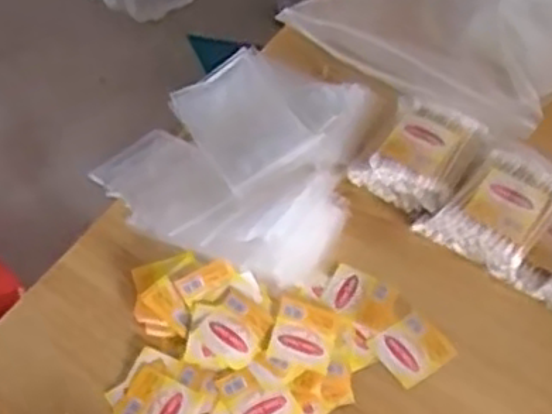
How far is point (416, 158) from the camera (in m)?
0.56
